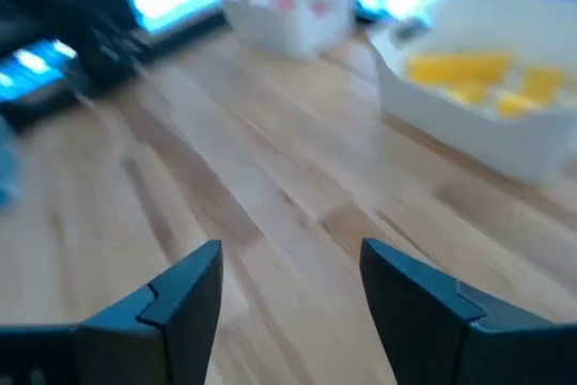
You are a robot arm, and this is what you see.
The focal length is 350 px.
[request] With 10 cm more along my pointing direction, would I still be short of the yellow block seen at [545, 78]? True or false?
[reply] True
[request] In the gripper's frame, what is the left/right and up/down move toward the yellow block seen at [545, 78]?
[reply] Right 25.8 cm, then up 4.3 cm
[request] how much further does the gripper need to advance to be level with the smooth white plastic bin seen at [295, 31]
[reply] 42.7 cm
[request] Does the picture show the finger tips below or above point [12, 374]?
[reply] Above
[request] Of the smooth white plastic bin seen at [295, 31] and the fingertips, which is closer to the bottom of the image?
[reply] The fingertips
